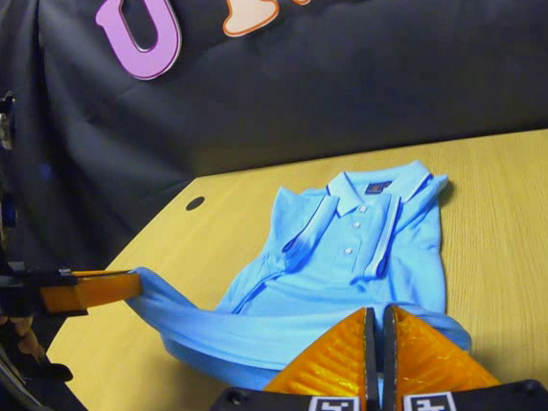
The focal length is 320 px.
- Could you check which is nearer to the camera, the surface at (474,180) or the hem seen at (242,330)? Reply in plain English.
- The hem seen at (242,330) is the nearer one.
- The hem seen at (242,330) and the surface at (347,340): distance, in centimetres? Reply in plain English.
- It comes to 8.8 cm.
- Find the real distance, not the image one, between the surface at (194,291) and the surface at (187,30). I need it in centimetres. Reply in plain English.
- Roughly 53.7 cm in a straight line.
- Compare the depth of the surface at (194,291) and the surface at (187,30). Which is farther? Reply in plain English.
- Probably the surface at (187,30).
